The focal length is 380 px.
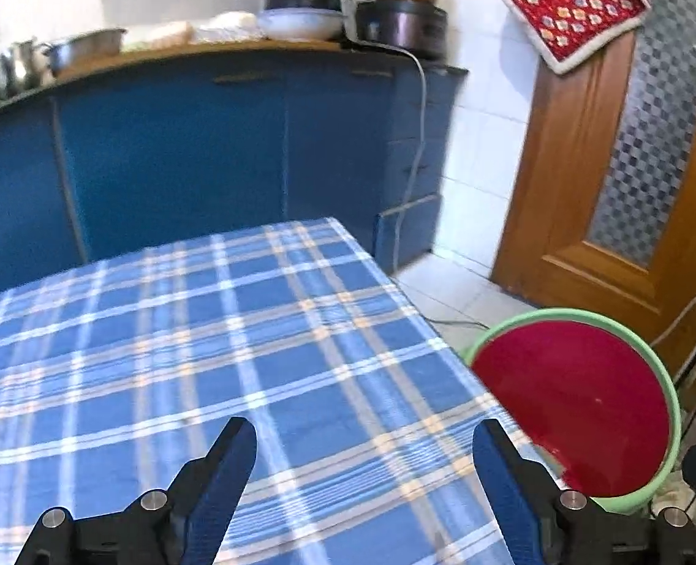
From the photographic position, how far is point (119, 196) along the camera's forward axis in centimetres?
56.2

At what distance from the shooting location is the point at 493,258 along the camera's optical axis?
1428mm

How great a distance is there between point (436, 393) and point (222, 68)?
26.20 inches

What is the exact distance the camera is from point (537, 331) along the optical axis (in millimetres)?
394

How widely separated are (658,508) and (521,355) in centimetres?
35.1

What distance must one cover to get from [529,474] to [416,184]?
1304mm

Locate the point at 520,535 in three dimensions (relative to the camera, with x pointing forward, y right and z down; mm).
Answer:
(66, 40, 58)

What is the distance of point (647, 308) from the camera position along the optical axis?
998mm

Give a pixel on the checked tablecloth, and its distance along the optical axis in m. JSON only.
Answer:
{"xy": [144, 371], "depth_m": 0.266}

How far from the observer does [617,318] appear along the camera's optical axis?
108.7 cm

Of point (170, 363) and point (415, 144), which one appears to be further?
point (415, 144)

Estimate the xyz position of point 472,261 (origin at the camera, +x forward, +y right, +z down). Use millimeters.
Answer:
(1496, 507, -92)

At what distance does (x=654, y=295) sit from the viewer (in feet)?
3.189

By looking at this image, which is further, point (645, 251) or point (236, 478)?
point (645, 251)

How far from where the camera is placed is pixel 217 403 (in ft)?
0.812

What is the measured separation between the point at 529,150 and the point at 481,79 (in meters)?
0.317

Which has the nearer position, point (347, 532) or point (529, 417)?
point (347, 532)

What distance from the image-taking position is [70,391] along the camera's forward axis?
240 millimetres
